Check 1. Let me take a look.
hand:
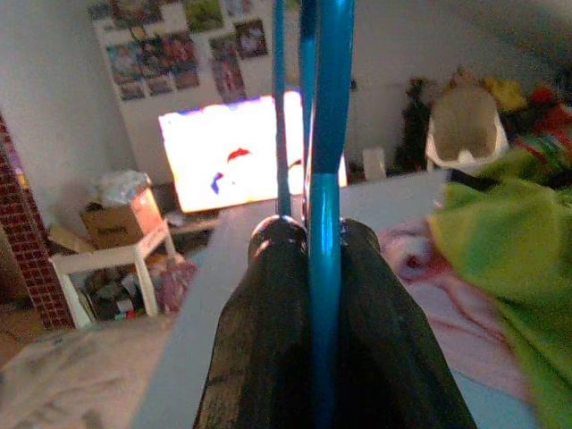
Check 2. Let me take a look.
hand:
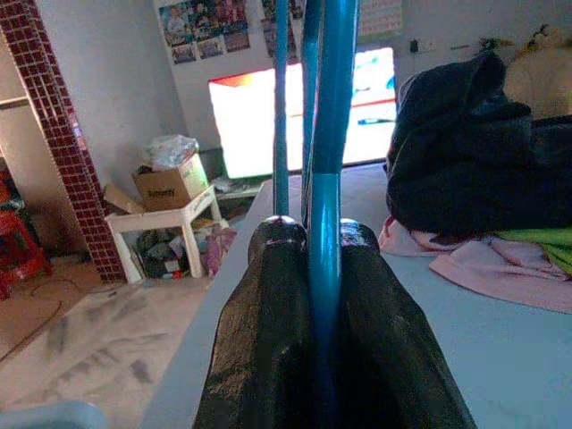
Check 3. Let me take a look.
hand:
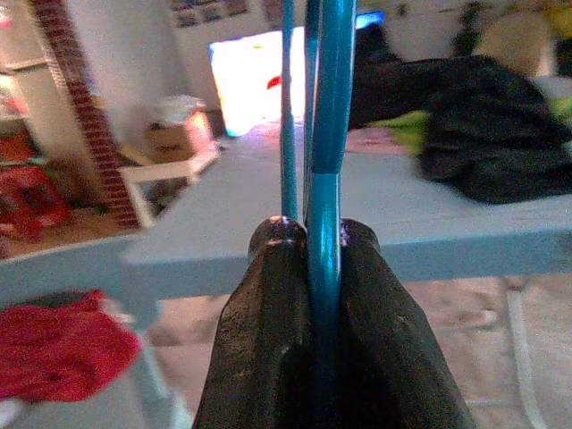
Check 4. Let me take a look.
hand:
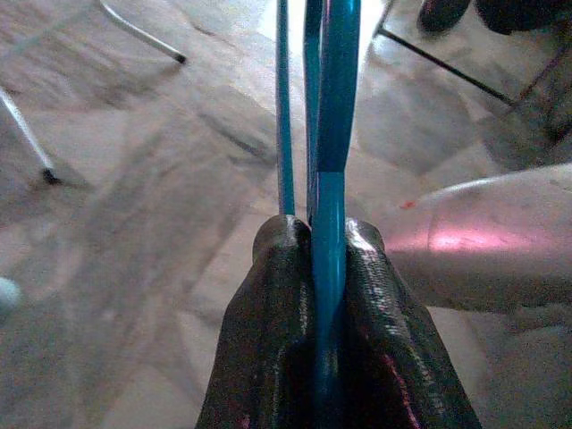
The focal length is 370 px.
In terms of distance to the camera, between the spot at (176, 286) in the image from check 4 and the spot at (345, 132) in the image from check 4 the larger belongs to the spot at (176, 286) in the image from check 4.
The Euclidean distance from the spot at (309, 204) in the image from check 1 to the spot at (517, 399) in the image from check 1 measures 18 centimeters.
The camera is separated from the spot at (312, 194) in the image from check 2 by 7 centimeters.
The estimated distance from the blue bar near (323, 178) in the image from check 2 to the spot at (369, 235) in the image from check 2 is 2 centimeters.
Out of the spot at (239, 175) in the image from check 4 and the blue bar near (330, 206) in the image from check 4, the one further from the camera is the spot at (239, 175) in the image from check 4.
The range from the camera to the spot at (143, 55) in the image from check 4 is 100 centimeters.
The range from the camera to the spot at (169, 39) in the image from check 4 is 105 centimeters.
